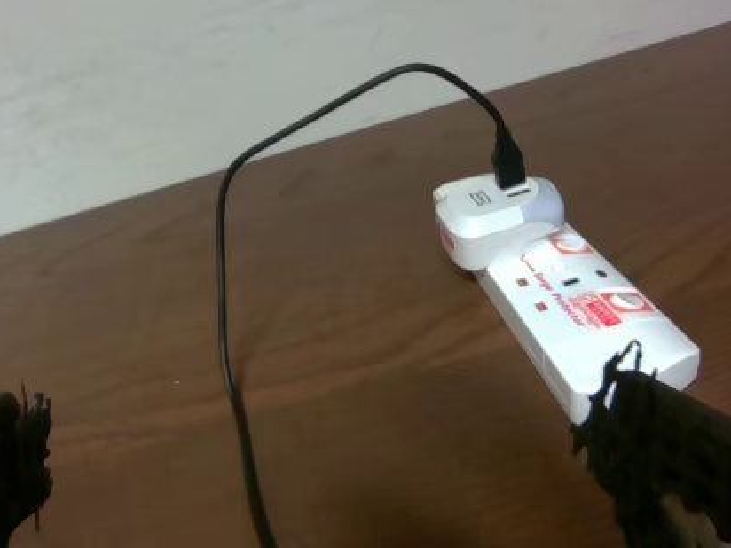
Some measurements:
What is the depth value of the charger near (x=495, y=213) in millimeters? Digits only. 335
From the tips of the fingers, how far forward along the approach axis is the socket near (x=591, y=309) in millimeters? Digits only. 180
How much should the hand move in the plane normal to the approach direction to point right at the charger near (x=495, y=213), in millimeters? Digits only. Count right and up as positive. 111, -61
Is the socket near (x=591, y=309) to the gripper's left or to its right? right
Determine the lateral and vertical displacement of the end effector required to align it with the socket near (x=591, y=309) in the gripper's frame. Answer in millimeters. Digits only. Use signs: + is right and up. 148, -91
